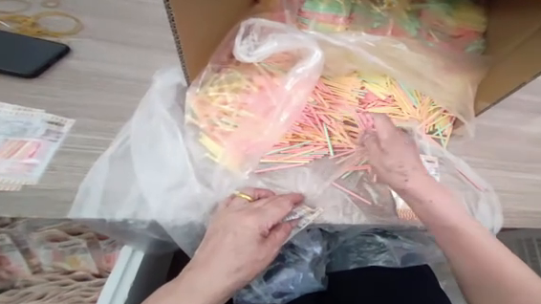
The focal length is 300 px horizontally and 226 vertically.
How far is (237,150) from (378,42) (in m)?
0.227

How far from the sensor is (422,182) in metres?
0.297

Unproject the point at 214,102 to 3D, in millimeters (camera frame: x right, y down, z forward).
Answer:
(-65, -83, 398)

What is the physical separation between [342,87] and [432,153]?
198mm

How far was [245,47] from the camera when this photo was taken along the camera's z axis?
0.995 feet

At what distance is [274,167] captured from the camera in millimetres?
415

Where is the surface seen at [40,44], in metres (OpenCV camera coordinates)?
(-0.291, -0.194, 0.481)

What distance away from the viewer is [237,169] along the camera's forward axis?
372 mm

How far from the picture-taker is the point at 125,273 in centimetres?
48.7

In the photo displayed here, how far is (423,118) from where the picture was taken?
0.435 metres

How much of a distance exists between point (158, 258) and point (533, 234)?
1.045m

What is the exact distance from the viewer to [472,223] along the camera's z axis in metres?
0.280

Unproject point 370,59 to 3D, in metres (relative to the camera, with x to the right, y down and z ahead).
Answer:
(0.110, -0.140, 0.312)

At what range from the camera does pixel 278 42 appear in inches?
11.78

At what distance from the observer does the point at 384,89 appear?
429mm

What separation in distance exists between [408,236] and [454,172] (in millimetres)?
145
